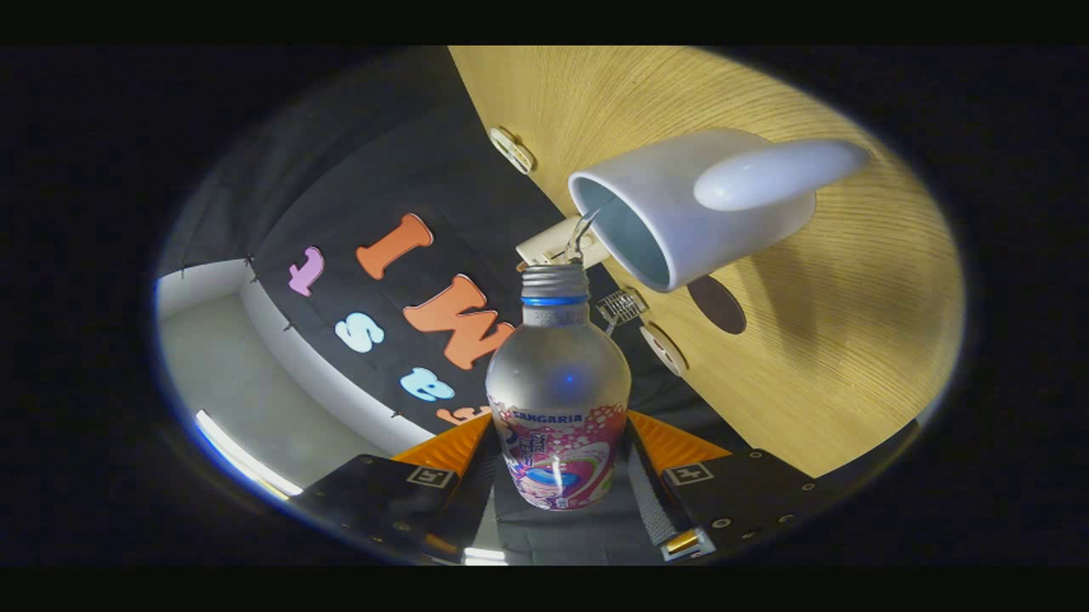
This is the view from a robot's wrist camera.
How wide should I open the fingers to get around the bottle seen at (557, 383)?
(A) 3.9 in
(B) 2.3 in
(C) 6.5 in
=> B
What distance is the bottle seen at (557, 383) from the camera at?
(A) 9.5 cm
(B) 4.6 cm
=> A
